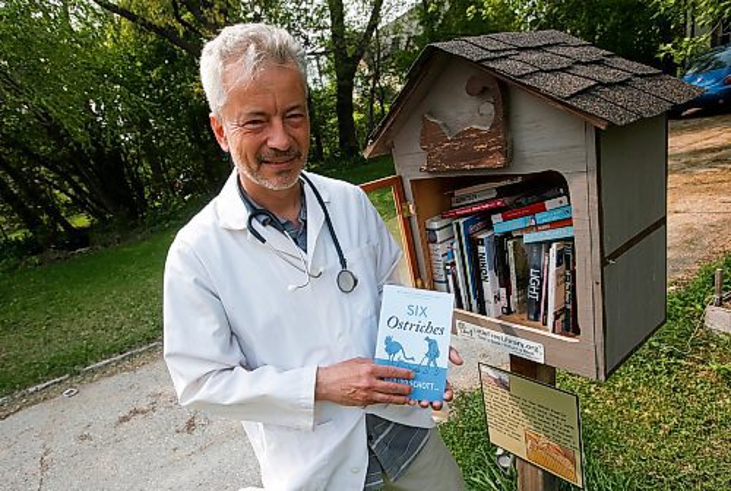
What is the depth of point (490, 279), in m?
1.776
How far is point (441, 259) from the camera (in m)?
1.836
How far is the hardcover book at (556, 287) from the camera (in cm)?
155.9
